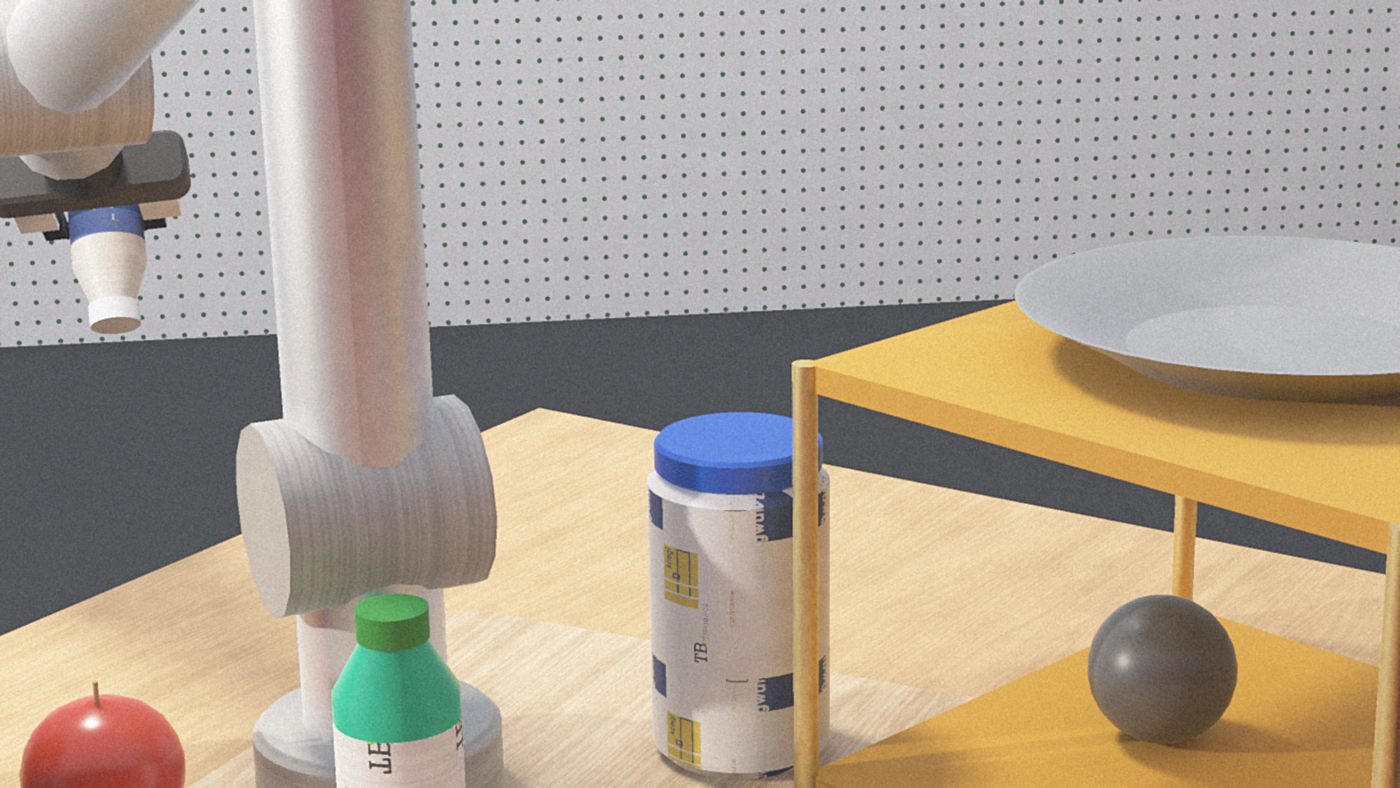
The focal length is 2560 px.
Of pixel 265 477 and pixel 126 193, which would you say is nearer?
pixel 265 477

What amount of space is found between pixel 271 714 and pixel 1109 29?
3582 millimetres

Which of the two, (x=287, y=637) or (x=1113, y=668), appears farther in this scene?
(x=287, y=637)

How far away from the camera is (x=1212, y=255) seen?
116.3cm

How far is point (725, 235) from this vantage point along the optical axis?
178.77 inches

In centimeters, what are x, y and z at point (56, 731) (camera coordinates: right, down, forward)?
(-26.9, 14.1, 107.3)

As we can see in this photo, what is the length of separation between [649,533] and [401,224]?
18.9 cm

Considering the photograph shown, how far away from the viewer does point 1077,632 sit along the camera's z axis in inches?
51.71

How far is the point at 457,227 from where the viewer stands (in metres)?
4.477

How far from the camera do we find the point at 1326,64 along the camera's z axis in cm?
458.5

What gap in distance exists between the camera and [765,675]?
1.133 m

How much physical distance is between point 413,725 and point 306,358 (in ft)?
0.524

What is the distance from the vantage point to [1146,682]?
1121mm

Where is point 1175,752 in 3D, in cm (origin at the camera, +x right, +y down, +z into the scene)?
(21.2, 16.0, 114.6)

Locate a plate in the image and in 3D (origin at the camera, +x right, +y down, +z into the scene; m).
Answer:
[1233, 313], at (0.234, -0.035, 1.124)

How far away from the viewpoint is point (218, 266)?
4445 mm

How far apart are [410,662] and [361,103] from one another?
226 millimetres

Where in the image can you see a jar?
(729,594)
